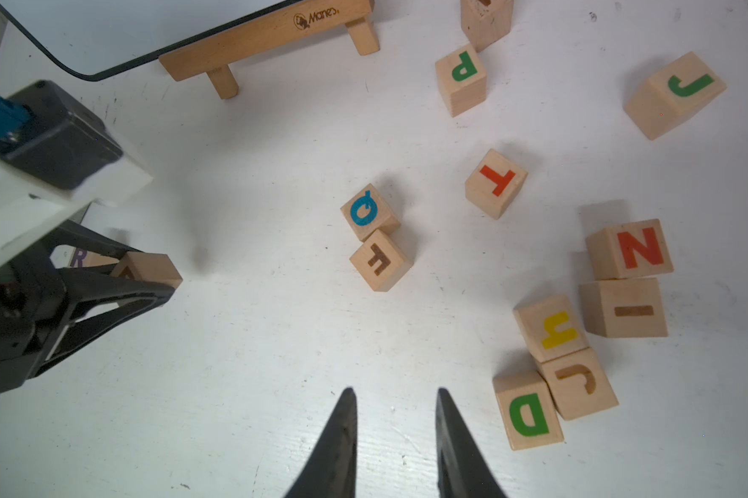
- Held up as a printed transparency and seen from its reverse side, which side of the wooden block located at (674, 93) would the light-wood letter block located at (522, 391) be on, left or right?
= right
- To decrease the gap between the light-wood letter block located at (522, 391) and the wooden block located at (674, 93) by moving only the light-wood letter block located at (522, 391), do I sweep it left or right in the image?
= right
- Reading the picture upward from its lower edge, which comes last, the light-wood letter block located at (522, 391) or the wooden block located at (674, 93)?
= the wooden block
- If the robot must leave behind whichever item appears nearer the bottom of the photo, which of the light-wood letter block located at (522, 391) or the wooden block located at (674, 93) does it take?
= the wooden block
